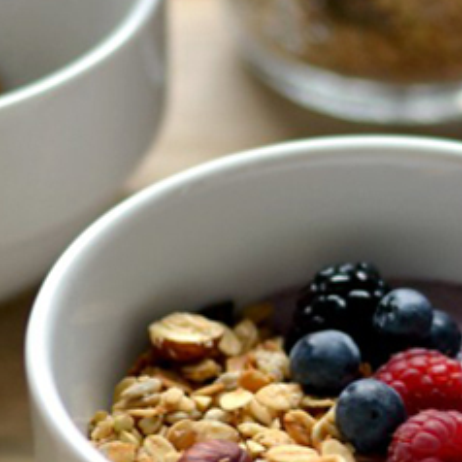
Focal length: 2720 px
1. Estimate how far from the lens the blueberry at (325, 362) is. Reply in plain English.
It's roughly 515mm from the lens.
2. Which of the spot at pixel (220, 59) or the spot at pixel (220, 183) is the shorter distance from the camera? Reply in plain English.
The spot at pixel (220, 183) sits closer.
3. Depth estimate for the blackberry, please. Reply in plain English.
That's 529mm.
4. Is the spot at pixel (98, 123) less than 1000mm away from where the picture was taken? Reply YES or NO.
YES
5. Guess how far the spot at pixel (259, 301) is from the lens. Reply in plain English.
558mm.
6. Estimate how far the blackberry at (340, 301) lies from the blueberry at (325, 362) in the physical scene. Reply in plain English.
My estimate is 18mm.
